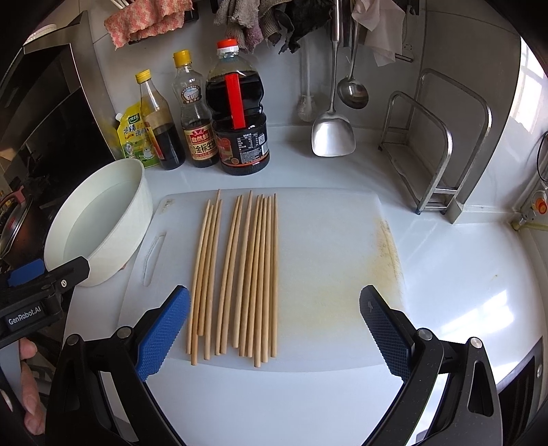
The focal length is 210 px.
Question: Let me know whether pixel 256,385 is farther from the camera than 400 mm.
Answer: no

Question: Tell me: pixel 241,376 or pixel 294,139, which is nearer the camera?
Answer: pixel 241,376

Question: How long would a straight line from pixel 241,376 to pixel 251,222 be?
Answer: 207 mm

